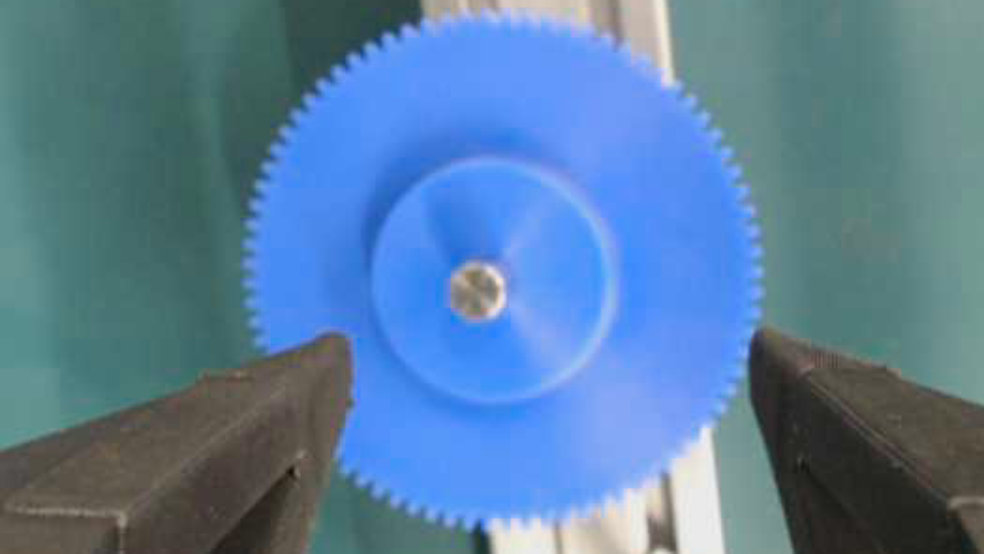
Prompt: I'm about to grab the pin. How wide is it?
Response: About 0.011 meters

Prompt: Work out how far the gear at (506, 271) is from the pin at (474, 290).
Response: About 0.013 meters

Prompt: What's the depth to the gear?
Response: About 0.254 meters

